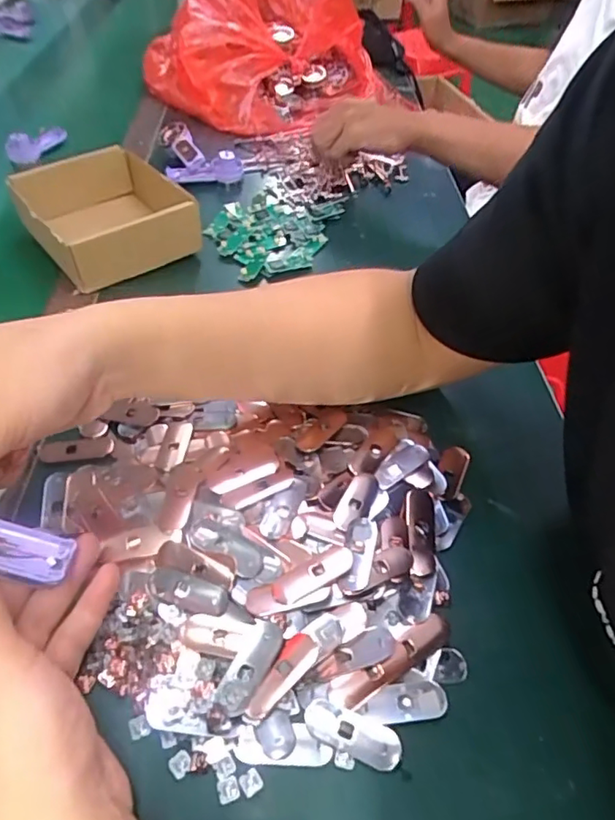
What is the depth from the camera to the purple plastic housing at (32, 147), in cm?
74.8
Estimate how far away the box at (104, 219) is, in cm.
58.4
